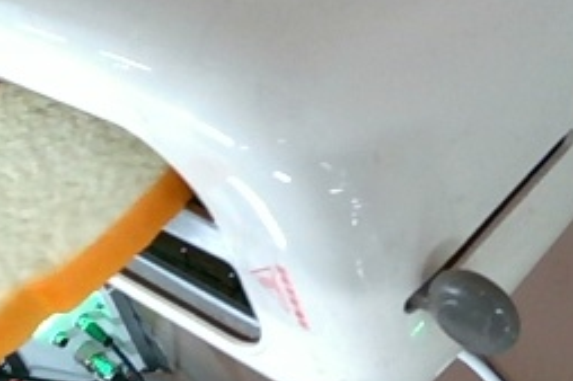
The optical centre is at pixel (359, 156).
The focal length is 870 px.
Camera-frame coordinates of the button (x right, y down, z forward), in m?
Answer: (0.027, 0.036, 0.203)
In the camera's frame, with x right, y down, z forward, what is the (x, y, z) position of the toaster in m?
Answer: (-0.013, -0.022, 0.207)
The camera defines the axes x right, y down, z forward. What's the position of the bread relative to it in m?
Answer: (-0.100, 0.020, 0.252)
